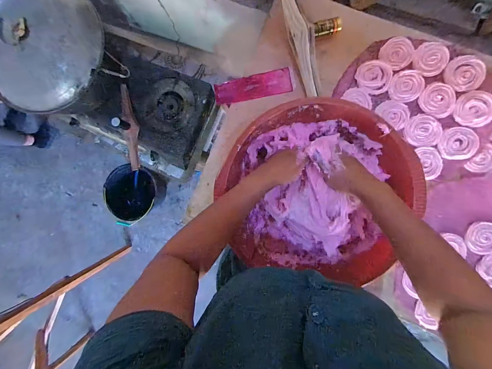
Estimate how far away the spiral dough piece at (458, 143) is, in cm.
55.2
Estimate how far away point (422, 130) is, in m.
0.56
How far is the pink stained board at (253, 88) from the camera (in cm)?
60.0
